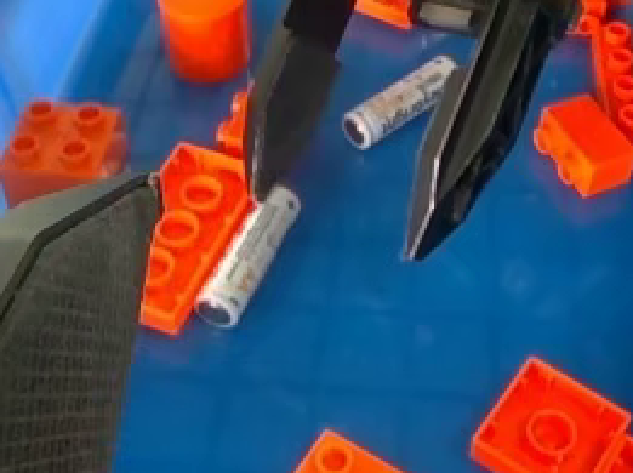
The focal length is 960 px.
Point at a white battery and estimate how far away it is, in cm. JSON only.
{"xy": [243, 265], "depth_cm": 26.5}
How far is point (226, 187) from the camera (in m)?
0.286
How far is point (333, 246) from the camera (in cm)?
28.5
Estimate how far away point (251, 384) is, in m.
0.252
